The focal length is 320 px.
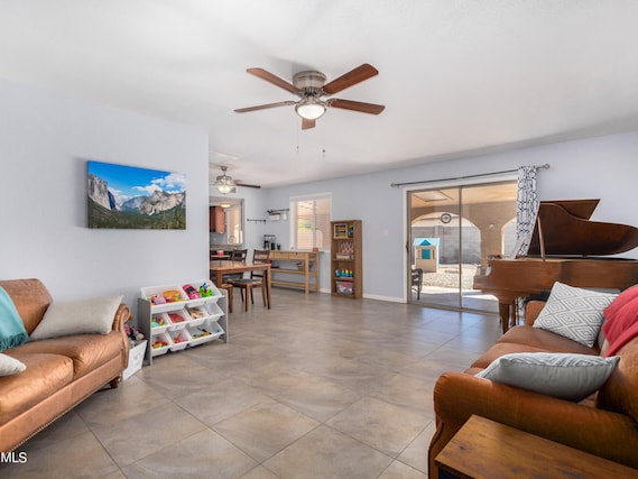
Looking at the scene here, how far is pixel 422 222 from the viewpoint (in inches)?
227

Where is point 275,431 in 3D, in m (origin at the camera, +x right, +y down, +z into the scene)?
(-0.26, 1.15, 1.91)

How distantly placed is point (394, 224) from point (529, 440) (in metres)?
5.24

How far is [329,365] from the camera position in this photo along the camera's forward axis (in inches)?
116

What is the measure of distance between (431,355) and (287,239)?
5.15 meters

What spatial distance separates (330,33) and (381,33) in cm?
33

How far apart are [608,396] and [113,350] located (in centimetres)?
274

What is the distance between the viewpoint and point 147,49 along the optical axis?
2.18 meters

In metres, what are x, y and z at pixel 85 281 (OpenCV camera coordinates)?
(-2.18, 0.39, 2.89)

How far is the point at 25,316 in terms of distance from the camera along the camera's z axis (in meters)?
2.24

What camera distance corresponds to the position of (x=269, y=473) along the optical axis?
1.55 meters

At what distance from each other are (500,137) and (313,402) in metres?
3.90

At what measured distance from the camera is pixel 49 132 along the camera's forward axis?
2.70 metres

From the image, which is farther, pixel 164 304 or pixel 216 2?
pixel 164 304

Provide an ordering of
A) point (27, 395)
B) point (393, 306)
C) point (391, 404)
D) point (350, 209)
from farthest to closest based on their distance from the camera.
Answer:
1. point (350, 209)
2. point (393, 306)
3. point (391, 404)
4. point (27, 395)

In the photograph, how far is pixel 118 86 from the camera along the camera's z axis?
270 cm

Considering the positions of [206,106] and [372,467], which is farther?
[206,106]

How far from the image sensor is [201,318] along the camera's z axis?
11.0ft

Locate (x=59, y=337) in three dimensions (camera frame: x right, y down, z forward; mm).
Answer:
(-1845, 693, 2203)

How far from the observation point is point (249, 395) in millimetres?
2346

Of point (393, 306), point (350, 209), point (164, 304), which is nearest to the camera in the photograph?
point (164, 304)

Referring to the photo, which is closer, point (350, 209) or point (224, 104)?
point (224, 104)

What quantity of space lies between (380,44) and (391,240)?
4236 millimetres
